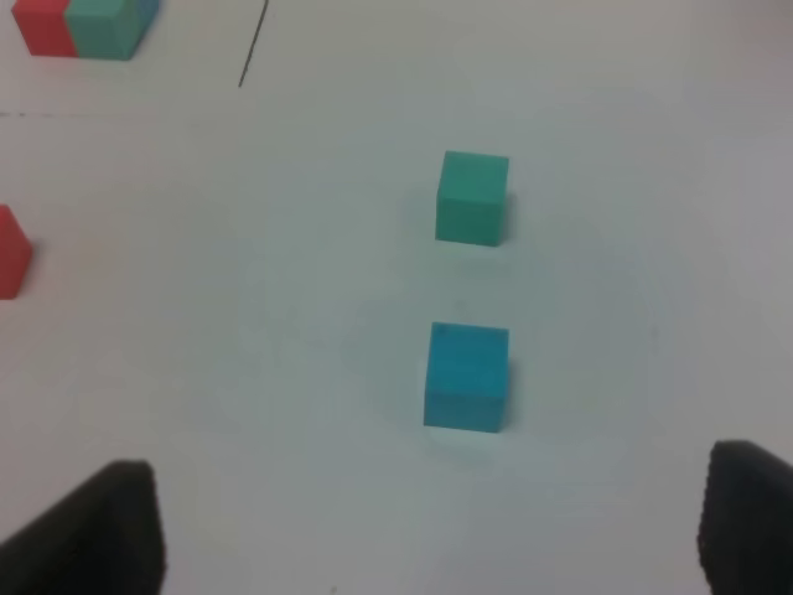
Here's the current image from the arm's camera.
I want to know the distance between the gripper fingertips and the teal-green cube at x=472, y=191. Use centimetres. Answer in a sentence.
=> I'd put it at 36.3 centimetres.
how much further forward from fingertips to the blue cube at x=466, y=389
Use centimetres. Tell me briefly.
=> 23.2 centimetres in the pointing direction.
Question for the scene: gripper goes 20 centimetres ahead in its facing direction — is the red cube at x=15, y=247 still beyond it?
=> Yes.
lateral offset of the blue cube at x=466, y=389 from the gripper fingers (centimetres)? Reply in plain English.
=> 3.9 centimetres to the right to line up with the blue cube at x=466, y=389.
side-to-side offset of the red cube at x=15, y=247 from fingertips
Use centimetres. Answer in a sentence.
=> My estimate is 22.2 centimetres to the left.
